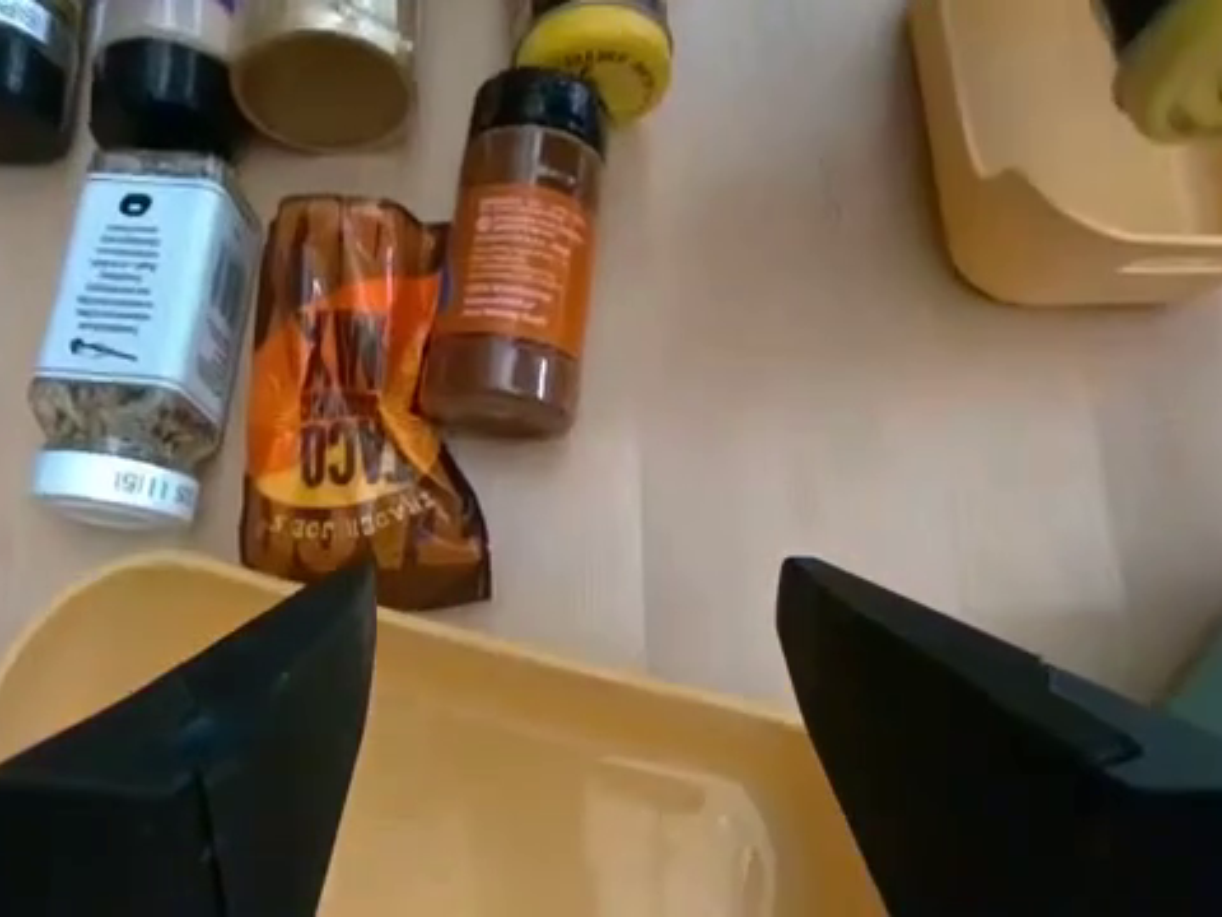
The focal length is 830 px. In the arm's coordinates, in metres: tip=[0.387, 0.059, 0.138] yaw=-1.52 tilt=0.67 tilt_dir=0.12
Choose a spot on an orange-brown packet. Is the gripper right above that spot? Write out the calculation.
Orange-brown packet: at (352, 406)
Where the gripper would land: (563, 664)
Error right in the picture ≈ -0.058 m
Error up in the picture ≈ 0.072 m
Picture right, in the arm's axes = (cos(yaw), sin(yaw)) = (cos(-1.52), sin(-1.52)) = (0.051, -0.999)
Picture up, in the arm's axes = (-sin(yaw), cos(yaw)) = (0.999, 0.051)
Move = error right · picture right + error up · picture up = -0.058 · (0.051, -0.999) + 0.072 · (0.999, 0.051) = (0.069, 0.062) m
Goal = tip + move = (0.387, 0.059) + (0.069, 0.062) = (0.456, 0.121) m
Distance to move = √(0.069² + 0.062²) = 0.093 m
Lined up (within 0.02 m)? 0.093 ≥ 0.02, so no
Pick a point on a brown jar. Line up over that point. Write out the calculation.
Brown jar: at (518, 250)
Where the gripper would land: (563, 664)
Error right in the picture ≈ -0.010 m
Error up in the picture ≈ 0.111 m
Picture right, in the arm's axes = (cos(yaw), sin(yaw)) = (cos(-1.52), sin(-1.52)) = (0.051, -0.999)
Picture up, in the arm's axes = (-sin(yaw), cos(yaw)) = (0.999, 0.051)
Move = error right · picture right + error up · picture up = -0.010 · (0.051, -0.999) + 0.111 · (0.999, 0.051) = (0.110, 0.016) m
Goal = tip + move = (0.387, 0.059) + (0.110, 0.016) = (0.497, 0.075) m
Distance to move = √(0.110² + 0.016²) = 0.111 m
Lined up before the move (within 0.02 m)? 0.111 ≥ 0.02, so no
